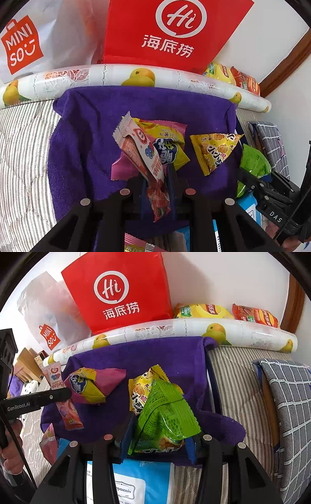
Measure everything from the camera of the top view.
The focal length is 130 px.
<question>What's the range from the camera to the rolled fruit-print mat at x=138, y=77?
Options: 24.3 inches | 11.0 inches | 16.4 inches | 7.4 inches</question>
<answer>7.4 inches</answer>
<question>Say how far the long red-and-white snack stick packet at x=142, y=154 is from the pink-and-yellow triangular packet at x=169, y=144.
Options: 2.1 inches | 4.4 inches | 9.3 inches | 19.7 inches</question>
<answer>2.1 inches</answer>
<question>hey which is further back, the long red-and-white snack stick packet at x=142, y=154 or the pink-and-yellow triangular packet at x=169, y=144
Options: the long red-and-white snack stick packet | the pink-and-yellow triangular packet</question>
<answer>the pink-and-yellow triangular packet</answer>
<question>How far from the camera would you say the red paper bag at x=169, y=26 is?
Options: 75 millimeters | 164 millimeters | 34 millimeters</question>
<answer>164 millimeters</answer>
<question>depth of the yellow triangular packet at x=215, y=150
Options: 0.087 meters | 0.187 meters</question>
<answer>0.187 meters</answer>
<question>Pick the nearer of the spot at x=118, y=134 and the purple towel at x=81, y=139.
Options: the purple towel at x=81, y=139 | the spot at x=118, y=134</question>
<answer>the spot at x=118, y=134</answer>
